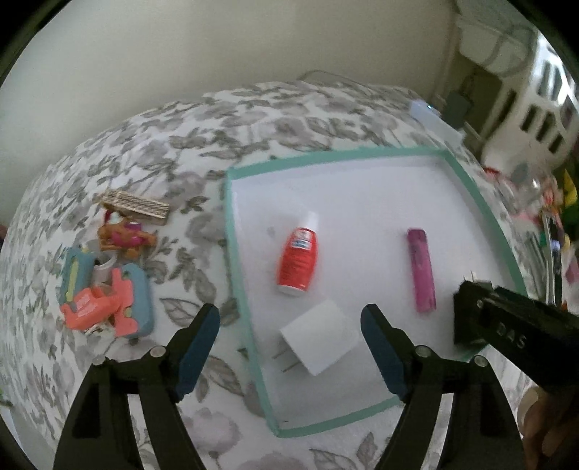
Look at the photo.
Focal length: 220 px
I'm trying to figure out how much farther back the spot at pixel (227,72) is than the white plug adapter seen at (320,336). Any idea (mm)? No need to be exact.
Approximately 216 mm.
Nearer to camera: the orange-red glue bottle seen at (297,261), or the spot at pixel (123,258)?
The orange-red glue bottle seen at (297,261).
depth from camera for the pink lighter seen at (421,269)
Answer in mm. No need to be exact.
Approximately 175 mm.
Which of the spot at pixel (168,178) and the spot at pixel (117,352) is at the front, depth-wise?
The spot at pixel (117,352).
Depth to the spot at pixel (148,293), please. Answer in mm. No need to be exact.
Approximately 175 mm.
